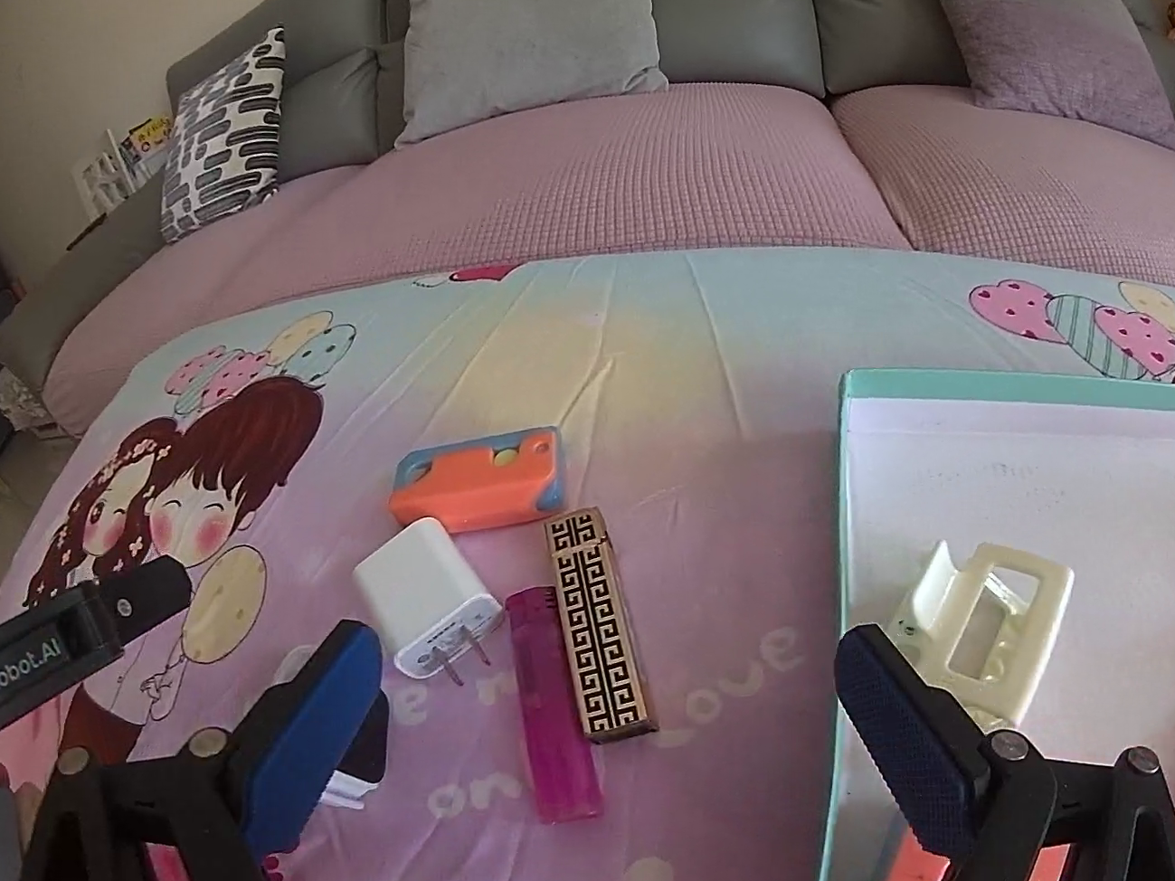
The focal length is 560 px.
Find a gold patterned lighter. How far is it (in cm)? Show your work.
Pixel: (598, 629)
Edge pixels: (564, 634), (627, 618)
Apparent size = √((627 − 564)² + (634 − 618)²) = 65 px
True size ≈ 2.0 cm
Depth = focal length × true size / apparent size = 560 × 2.0 / 65 = 17.2 cm
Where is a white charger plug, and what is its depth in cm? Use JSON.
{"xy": [429, 608], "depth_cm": 17.4}
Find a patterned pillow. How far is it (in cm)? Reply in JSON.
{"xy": [223, 127], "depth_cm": 73.0}
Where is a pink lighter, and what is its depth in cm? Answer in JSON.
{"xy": [551, 715], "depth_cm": 15.8}
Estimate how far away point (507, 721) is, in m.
0.166
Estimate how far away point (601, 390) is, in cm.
25.0
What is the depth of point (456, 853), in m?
0.138
